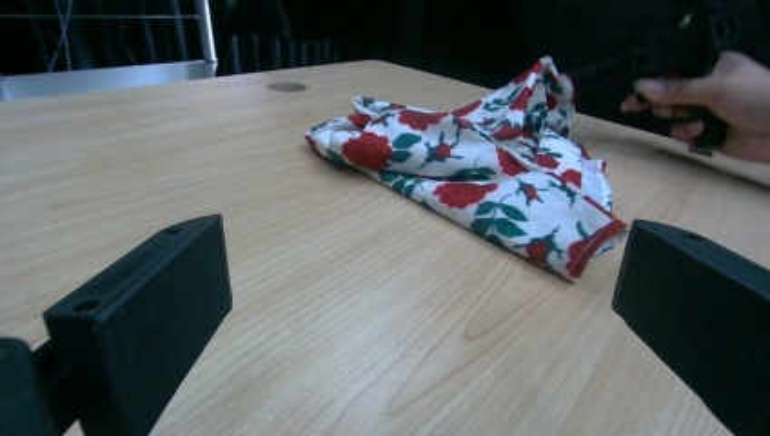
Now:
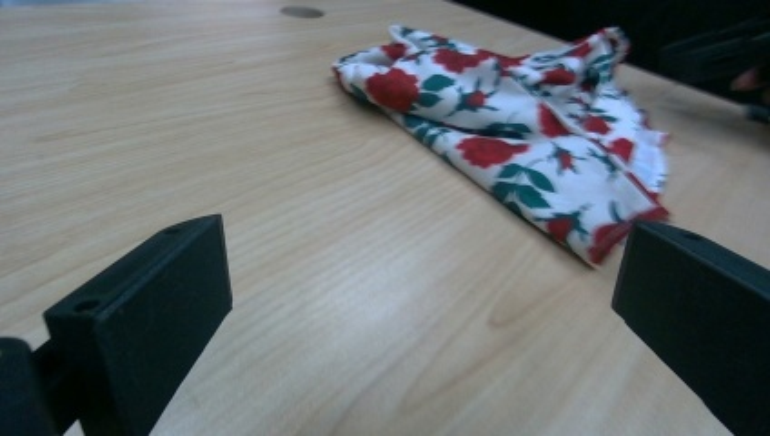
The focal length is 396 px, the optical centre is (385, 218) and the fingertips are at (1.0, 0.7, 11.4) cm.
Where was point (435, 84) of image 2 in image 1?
[404, 142]
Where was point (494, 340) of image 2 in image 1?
[470, 350]
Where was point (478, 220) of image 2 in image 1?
[452, 251]
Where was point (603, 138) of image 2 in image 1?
[555, 171]
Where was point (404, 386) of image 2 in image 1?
[389, 393]
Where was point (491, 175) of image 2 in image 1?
[470, 214]
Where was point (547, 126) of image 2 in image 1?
[508, 166]
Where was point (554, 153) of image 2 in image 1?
[520, 188]
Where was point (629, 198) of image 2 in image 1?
[591, 217]
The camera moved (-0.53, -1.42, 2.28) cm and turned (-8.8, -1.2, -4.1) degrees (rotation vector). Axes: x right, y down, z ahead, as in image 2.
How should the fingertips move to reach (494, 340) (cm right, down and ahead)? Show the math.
Match in image 1: (470, 350)
Lens distortion: small
Without the rotation = (470, 350) rotated by (8.8, 1.2, 4.1) degrees = (468, 291)
Parallax in y = 291 - 340 = -49 px
Pixels from centre = 291 - 218 = 73 px
Depth = (focal length · move down - pixels from centre · move ahead) / parallax = (396 · (-1.42) - 73 · 2.28) / (-49) = (-562.32 - 166.44) / (-49) = -728.76 / (-49) = 14.9 cm
Right of the camera = (x - centre x) · depth / focal length = (494 - 385) · 14.9 / 396 = 4.1 cm
Down from the camera = (y - centre y) · depth / focal length = (340 - 218) · 14.9 / 396 = 4.6 cm
Offset = (right, down, depth) - fingertips = (4.1, 4.6, 14.9) - (1.0, 0.7, 11.4) = (3.1, 3.9, 3.5) cm
Would closing now pinch that exact spot? no
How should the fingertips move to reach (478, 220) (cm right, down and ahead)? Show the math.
Match in image 1: (452, 251)
Lens distortion: small
Without the rotation = (452, 251) rotated by (8.8, 1.2, 4.1) degrees = (460, 195)
Parallax in y = 195 - 220 = -25 px
Pixels from centre = 195 - 218 = -23 px
Depth = (focal length · move down - pixels from centre · move ahead) / parallax = (396 · (-1.42) - (-23) · 2.28) / (-25) = (-562.32 - (-52.44)) / (-25) = -509.88 / (-25) = 20.4 cm
Right of the camera = (x - centre x) · depth / focal length = (478 - 385) · 20.4 / 396 = 4.8 cm
Down from the camera = (y - centre y) · depth / focal length = (220 - 218) · 20.4 / 396 = 0.1 cm
Offset = (right, down, depth) - fingertips = (4.8, 0.1, 20.4) - (1.0, 0.7, 11.4) = (3.8, -0.6, 9.0) cm
Would closing now pinch that exact spot? no
